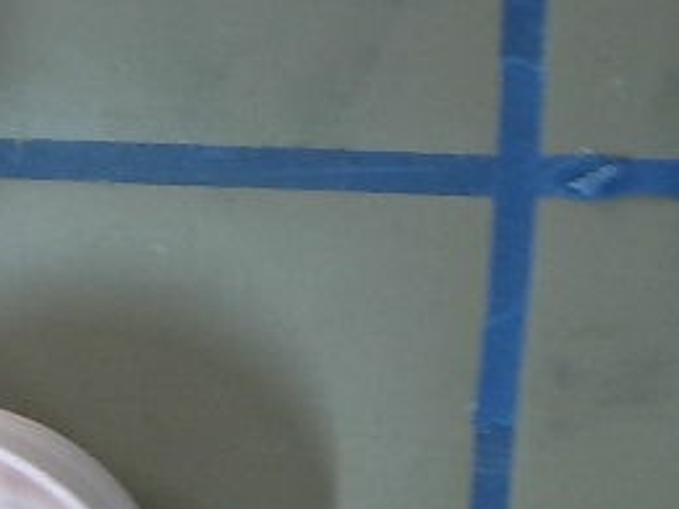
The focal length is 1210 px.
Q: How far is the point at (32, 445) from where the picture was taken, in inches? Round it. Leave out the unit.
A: 11
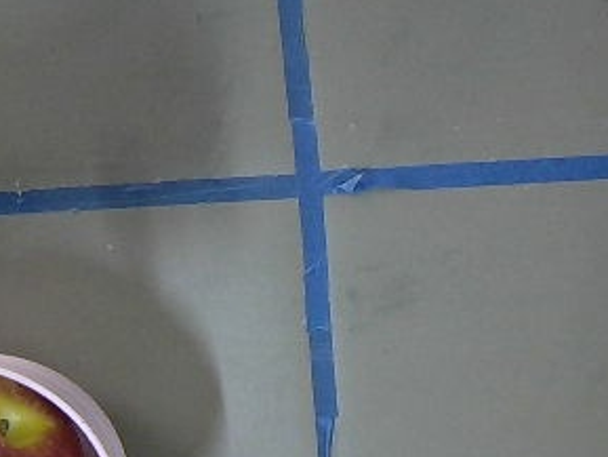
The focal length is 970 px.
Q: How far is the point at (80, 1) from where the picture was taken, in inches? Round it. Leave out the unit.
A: 16
